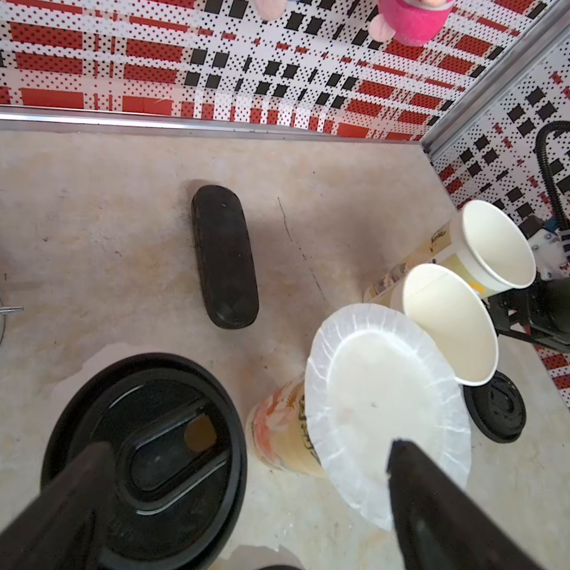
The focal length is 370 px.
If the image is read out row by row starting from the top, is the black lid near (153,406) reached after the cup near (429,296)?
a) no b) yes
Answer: b)
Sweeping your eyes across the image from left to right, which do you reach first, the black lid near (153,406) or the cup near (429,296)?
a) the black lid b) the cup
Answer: a)
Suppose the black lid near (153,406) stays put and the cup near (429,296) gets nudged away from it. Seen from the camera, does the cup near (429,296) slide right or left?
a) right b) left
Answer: a)
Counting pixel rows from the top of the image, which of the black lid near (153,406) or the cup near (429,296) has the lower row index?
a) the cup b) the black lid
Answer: a)
